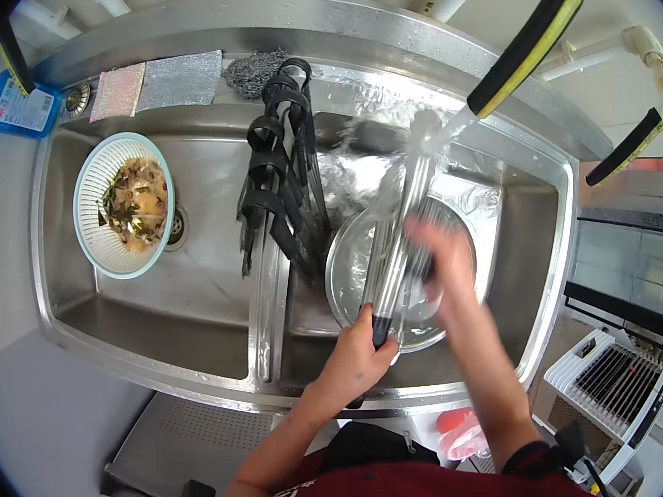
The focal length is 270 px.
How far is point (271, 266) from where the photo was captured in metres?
0.344

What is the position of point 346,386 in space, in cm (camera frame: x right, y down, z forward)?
(1.4, 13.9, 24.1)

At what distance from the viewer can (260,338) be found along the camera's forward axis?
35.6 cm

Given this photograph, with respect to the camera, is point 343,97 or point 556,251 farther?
point 556,251

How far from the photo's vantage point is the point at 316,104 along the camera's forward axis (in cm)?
31.6

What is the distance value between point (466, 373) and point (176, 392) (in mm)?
450

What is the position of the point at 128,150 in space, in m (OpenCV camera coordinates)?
(-0.445, -0.213, 0.422)

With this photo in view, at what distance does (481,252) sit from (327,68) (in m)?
0.541

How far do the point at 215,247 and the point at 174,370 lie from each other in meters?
0.280

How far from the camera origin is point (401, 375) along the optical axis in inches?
18.96

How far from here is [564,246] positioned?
392mm

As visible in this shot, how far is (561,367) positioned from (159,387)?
1.626m

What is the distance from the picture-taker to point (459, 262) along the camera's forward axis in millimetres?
230

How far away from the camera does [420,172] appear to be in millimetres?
243

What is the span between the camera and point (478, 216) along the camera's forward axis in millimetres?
575

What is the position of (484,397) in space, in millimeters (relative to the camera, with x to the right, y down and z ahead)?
(176, 173, 233)

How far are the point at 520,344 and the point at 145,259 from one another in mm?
850

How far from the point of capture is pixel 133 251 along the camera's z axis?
1.607ft

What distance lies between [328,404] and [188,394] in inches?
10.89
